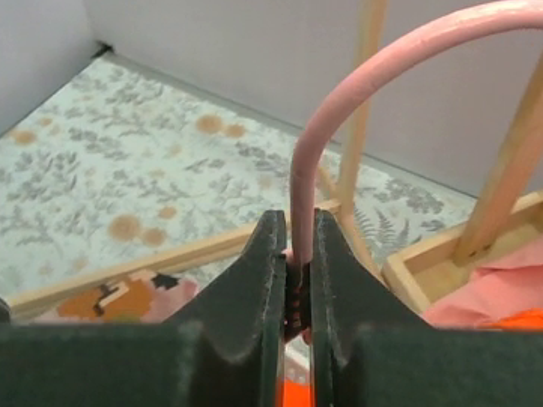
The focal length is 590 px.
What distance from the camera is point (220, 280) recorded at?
0.323 ft

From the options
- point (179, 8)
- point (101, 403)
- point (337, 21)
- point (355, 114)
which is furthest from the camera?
point (179, 8)

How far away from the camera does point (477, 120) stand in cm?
71.1

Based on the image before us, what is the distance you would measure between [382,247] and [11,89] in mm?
586

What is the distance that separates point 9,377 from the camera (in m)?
0.034

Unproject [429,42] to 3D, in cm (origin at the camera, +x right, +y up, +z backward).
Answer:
(2.4, 2.4, -8.6)

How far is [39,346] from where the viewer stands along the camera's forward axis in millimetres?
35

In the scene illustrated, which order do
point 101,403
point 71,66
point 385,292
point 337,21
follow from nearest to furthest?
1. point 101,403
2. point 385,292
3. point 337,21
4. point 71,66

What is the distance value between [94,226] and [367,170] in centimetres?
36.4

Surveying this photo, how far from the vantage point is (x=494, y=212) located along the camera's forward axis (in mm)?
624

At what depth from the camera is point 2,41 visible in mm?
825

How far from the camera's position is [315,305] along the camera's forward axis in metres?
0.088

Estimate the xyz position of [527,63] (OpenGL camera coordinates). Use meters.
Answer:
(0.281, 0.153, -0.622)

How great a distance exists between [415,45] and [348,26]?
0.656m

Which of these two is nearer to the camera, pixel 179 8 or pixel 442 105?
pixel 442 105

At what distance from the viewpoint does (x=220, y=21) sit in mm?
810

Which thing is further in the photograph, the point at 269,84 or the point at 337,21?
the point at 269,84

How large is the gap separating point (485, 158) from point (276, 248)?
27.29 inches

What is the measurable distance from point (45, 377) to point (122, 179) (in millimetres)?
786

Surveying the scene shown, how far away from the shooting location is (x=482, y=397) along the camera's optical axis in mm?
32

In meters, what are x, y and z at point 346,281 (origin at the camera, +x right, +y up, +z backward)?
(0.012, -0.012, -0.096)

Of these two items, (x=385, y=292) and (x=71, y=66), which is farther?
(x=71, y=66)

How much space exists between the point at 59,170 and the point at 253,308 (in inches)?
30.48
